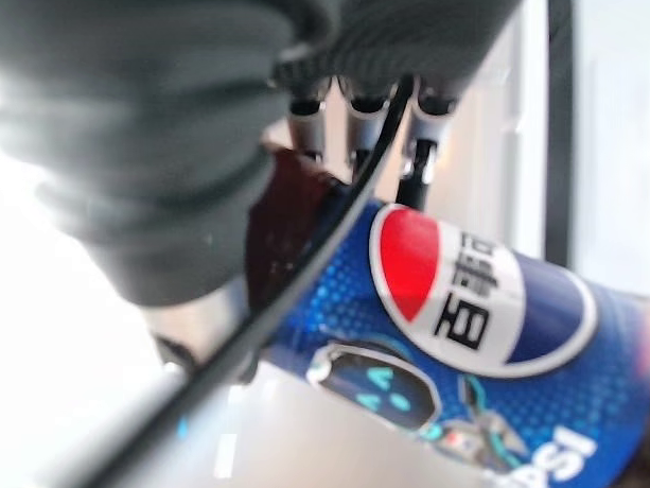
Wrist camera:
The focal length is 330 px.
Is the distance from the camera to the spot at pixel (78, 201) greater than the distance to the spot at pixel (317, 196)?
(a) Yes
(b) No
b
Is the distance from the camera to the spot at pixel (511, 256) greater than the distance to the spot at pixel (474, 40)?
(a) Yes
(b) No
a
is the spot at pixel (285, 163) closer than 0.2 meters to the camera
(a) No
(b) Yes
b
